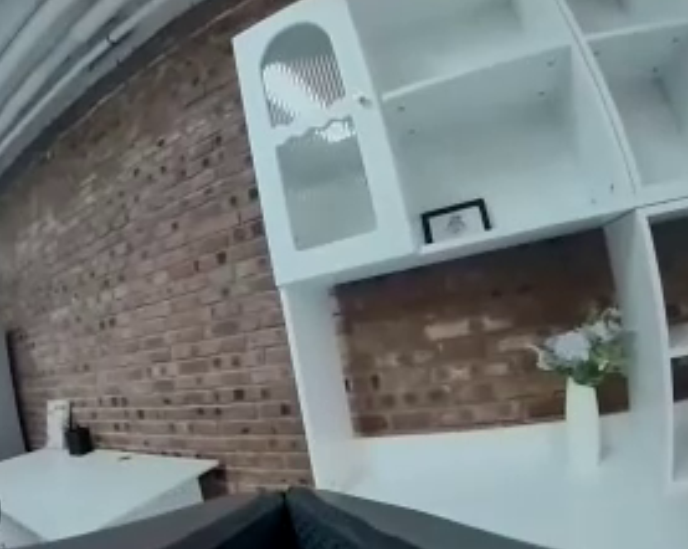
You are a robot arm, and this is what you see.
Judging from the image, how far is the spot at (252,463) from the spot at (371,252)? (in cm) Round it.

Approximately 88 centimeters

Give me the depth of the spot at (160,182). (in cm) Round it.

Approximately 132 centimeters

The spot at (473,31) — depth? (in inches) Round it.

Approximately 35 inches

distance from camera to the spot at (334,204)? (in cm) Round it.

Approximately 74 centimeters

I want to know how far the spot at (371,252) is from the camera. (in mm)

Approximately 707 millimeters

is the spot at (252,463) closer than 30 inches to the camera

No

